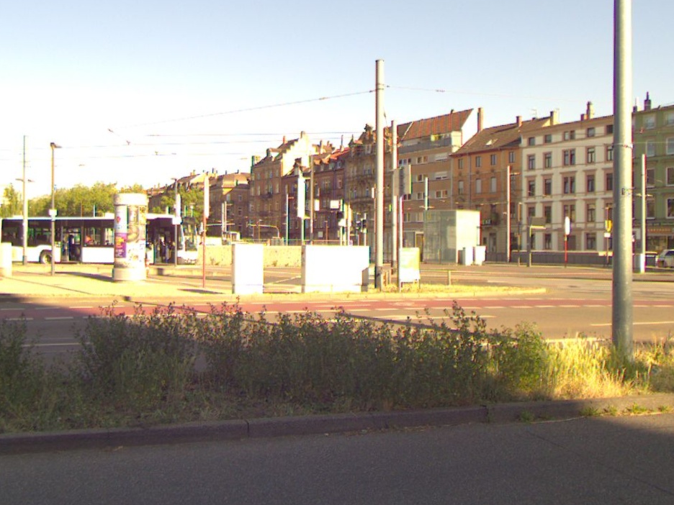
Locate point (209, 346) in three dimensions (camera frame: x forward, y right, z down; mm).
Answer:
(7359, -1350, 949)

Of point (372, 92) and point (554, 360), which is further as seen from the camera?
point (372, 92)

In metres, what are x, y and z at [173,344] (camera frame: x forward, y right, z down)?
(6.76, -1.59, 0.86)

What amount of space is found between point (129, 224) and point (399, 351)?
714 inches

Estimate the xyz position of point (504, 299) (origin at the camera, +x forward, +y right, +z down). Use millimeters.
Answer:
(17729, 3929, 1071)

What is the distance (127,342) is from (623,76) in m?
5.98

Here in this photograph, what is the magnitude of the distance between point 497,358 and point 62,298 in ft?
39.4

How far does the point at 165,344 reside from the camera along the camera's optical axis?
6711mm

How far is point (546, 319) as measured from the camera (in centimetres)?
1372

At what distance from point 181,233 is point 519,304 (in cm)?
2572

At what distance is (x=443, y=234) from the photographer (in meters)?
57.7

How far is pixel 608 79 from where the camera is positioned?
8125mm

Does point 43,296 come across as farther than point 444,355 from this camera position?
Yes

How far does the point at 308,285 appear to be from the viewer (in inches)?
788

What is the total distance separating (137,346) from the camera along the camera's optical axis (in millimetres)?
6676

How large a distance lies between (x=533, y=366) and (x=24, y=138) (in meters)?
37.1

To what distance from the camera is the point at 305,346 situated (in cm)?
641

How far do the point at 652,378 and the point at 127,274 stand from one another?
59.0 ft

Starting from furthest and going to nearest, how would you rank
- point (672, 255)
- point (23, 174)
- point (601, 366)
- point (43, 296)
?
point (672, 255), point (23, 174), point (43, 296), point (601, 366)

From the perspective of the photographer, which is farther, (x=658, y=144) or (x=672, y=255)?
(x=658, y=144)

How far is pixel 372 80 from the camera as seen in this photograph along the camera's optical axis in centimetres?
2328

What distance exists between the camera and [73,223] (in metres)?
41.5

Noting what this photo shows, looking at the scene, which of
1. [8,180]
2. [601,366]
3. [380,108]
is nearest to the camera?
[601,366]
